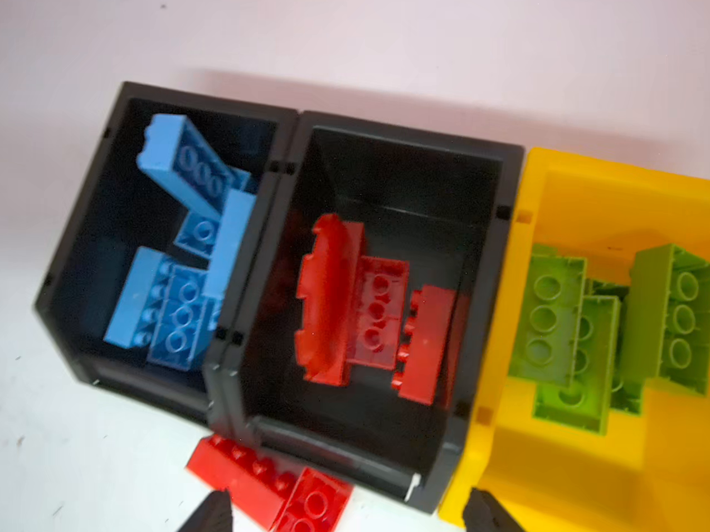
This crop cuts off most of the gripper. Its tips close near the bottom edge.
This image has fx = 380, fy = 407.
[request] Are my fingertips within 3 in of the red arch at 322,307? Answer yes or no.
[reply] No
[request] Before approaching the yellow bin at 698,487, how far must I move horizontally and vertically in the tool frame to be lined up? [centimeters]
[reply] Right by 16.1 cm / down by 6.3 cm
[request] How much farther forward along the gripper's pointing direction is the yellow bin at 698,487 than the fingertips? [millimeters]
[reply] 59 mm
